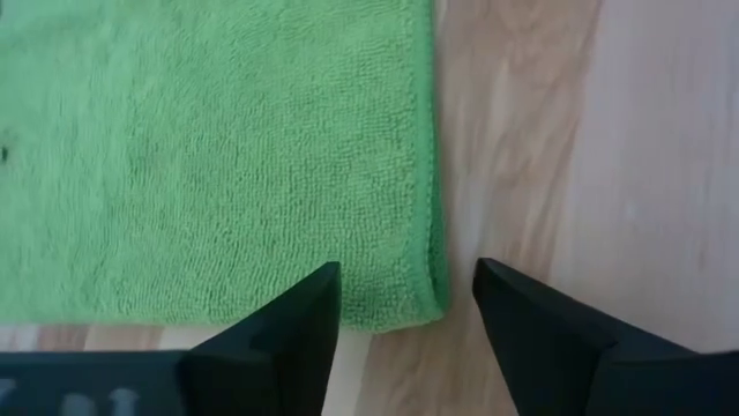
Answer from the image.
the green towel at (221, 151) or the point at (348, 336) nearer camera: point at (348, 336)
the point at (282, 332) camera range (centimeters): 6.4
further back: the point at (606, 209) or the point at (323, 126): point at (323, 126)
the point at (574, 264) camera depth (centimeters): 8.9
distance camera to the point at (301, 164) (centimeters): 12.3
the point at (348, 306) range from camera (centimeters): 11.0
